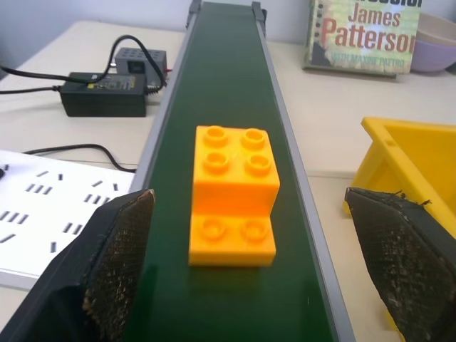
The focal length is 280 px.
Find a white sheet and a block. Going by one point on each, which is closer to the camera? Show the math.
White sheet: pixel (42, 207), depth ≈ 19.0 cm
Block: pixel (234, 193), depth ≈ 10.5 cm
Comparison: 10.5 < 19.0
Closer to the camera: block
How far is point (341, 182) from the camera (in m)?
0.272
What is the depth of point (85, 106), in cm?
31.2
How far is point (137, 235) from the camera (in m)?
0.084
